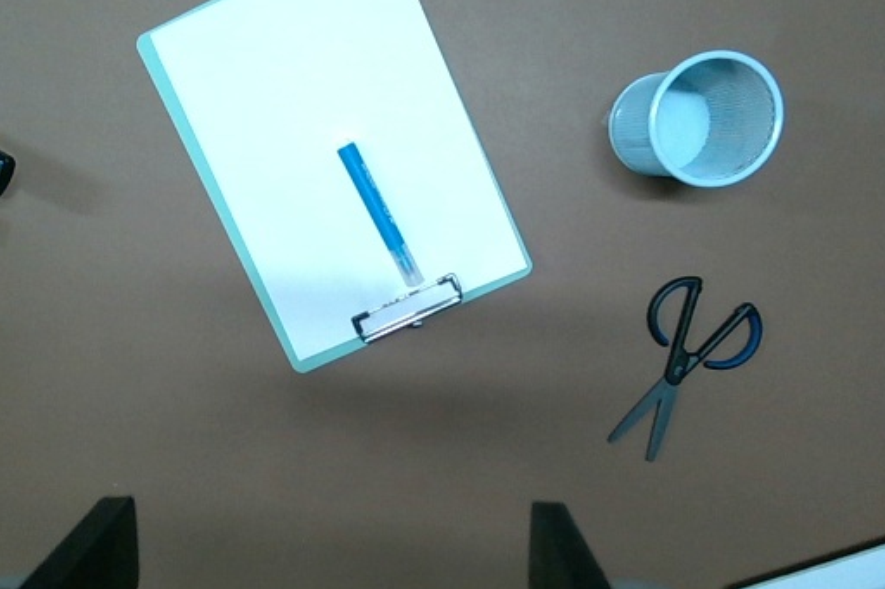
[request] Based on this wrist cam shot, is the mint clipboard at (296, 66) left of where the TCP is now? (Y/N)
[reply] Y
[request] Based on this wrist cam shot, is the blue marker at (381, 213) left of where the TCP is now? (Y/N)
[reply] N
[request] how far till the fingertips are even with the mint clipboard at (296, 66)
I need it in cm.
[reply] Approx. 40.1 centimeters.
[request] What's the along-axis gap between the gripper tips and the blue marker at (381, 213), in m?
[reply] 0.392 meters in the pointing direction.
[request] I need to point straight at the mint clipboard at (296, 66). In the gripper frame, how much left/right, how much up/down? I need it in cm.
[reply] Move 5.6 centimeters to the left and 18.4 centimeters up.
